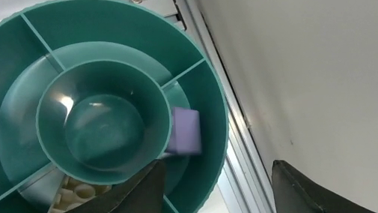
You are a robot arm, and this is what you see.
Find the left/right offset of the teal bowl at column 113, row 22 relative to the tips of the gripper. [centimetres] left: 6.7 centimetres
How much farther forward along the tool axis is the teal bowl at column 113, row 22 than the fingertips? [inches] ~3.6 inches
